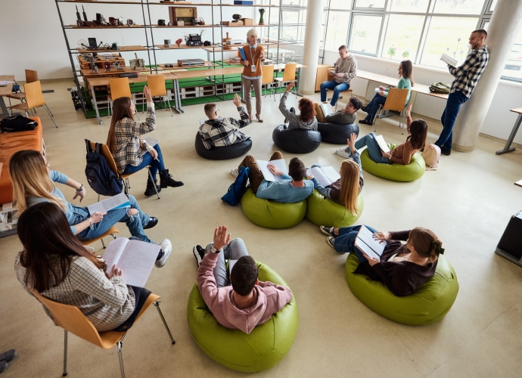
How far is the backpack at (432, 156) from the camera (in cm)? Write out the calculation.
Opposite edges: (431, 143), (431, 168)
Physical size: about 37.8 cm
Size in the image = 168 - 143 = 25 px
Focal length: about 320 px
Depth = focal length * physical size / size in the image = 320 * 37.8 / 25 = 483.8 cm
